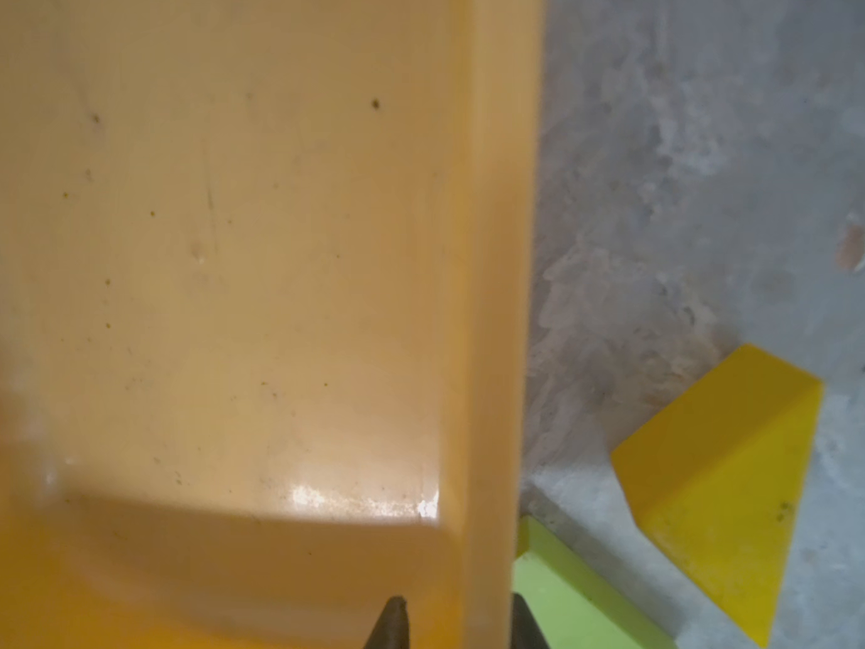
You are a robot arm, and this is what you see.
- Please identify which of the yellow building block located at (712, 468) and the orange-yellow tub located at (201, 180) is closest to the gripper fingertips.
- the yellow building block
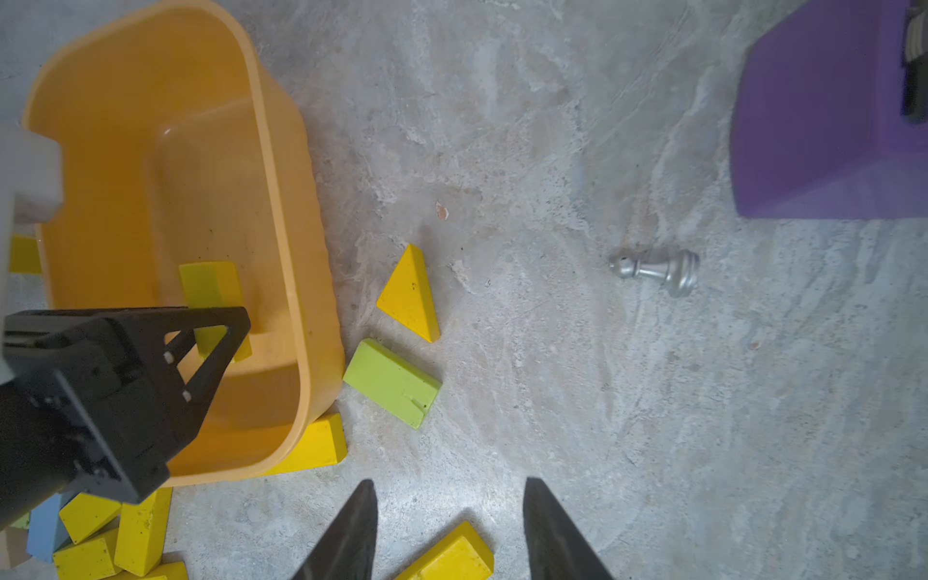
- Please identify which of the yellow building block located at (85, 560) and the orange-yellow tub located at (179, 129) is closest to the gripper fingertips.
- the orange-yellow tub
